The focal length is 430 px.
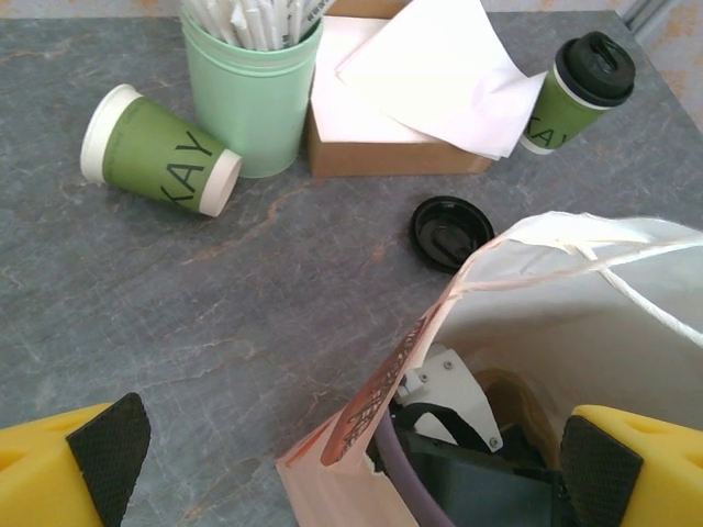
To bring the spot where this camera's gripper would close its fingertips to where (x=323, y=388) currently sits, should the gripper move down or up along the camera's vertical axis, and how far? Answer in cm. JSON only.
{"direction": "down", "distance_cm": 7.2}

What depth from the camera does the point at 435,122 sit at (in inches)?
18.09

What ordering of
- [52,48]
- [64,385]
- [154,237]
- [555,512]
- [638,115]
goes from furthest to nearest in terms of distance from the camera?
[638,115], [52,48], [154,237], [64,385], [555,512]

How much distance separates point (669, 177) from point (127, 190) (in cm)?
67.2

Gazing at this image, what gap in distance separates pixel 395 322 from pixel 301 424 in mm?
127

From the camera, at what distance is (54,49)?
450 mm

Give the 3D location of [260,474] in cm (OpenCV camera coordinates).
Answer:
(-6.7, 16.5, 33.7)

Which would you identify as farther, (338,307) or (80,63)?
(80,63)

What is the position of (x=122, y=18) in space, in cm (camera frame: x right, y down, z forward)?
(-25.4, -28.0, 48.7)

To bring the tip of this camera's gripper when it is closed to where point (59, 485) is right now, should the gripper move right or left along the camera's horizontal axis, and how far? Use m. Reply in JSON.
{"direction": "left", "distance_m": 0.047}

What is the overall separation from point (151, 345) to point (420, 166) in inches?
12.65

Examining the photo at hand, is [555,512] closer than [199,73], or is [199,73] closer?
[555,512]

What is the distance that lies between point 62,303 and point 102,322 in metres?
0.037

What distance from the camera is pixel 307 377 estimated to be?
0.375m

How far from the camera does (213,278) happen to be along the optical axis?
0.391 m

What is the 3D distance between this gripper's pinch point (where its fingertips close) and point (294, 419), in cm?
28.5

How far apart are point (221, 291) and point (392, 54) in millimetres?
329

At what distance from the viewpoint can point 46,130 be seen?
413 mm

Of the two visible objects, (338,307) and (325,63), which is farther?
(325,63)

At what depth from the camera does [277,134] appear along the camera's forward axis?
0.395 metres

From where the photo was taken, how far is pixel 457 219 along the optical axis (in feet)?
1.524

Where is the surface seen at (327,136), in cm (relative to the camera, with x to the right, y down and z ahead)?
(-1.8, -12.4, 42.0)

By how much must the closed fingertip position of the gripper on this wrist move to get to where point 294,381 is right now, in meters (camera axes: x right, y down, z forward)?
(-0.045, 0.066, 0.277)

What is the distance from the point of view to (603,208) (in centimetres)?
53.2

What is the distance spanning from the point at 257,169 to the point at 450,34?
0.935ft

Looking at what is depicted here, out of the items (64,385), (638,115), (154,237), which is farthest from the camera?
(638,115)

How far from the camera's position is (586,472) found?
0.085m
